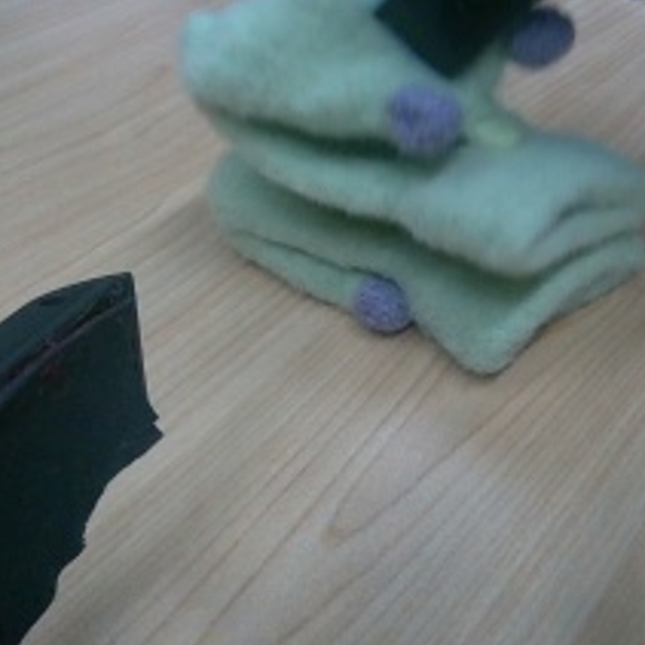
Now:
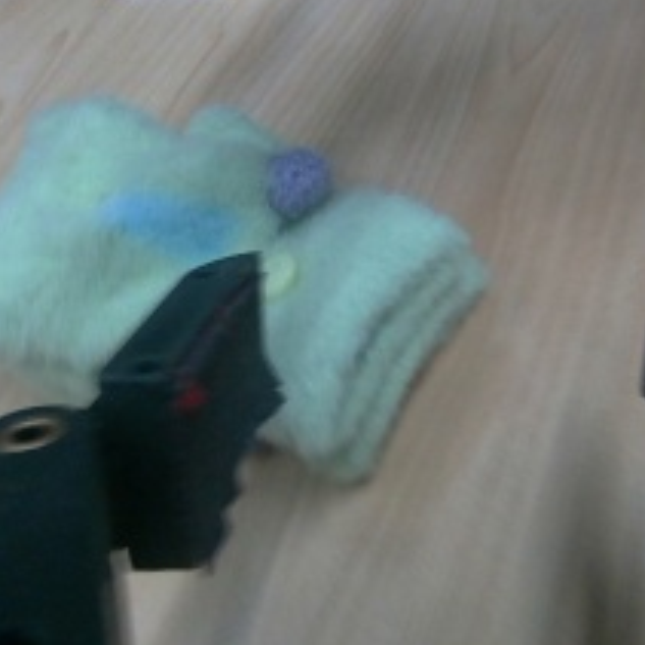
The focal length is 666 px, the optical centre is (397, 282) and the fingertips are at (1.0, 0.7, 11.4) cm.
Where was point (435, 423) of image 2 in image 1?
[565, 360]
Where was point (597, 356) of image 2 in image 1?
out of view
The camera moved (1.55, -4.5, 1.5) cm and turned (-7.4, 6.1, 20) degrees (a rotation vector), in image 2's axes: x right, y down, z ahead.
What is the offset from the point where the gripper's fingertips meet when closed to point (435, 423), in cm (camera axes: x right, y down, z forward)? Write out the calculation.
In image 1: (565, 360)
Lens distortion: small
Corrected for the turn = (565, 360) rotated by (7.4, -6.1, -20) degrees = (494, 226)
Disparity in y = 226 - 423 = -197 px
Pixels from centre = 226 - 282 = -56 px
Depth = (focal length * move down - pixels from centre * move ahead) / disparity = (666 * (-4.5) - (-56) * 1.5) / (-197) = (-2997 - (-84)) / (-197) = -2913 / (-197) = 14.8 cm
Right of the camera = (x - centre x) * depth / focal length = (435 - 397) * 14.8 / 666 = 0.8 cm
Down from the camera = (y - centre y) * depth / focal length = (423 - 282) * 14.8 / 666 = 3.1 cm
From the fingertips = (right, down, depth) - fingertips = (0.8, 3.1, 14.8) - (1.0, 0.7, 11.4) = (-0.2, 2.4, 3.4) cm
Between the fingers? no
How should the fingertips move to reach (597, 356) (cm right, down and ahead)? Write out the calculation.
In image 1: out of view, so can't triangulate
Depth ~ 14.9 cm
Right of the camera = (x - centre x) * depth / focal length = (597 - 397) * 14.9 / 666 = 4.5 cm
Down from the camera = (y - centre y) * depth / focal length = (356 - 282) * 14.9 / 666 = 1.7 cm
From the fingertips = (right, down, depth) - fingertips = (4.5, 1.7, 14.9) - (1.0, 0.7, 11.4) = (3.5, 1.0, 3.5) cm
Between the fingers? no
